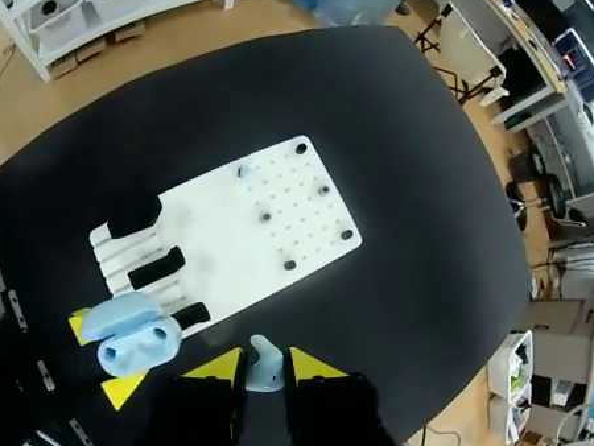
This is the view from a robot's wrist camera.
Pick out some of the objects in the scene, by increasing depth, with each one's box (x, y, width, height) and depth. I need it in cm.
white pegboard: [90, 136, 273, 199], 31.2 cm
cardboard box: [75, 37, 32, 26], 97.2 cm

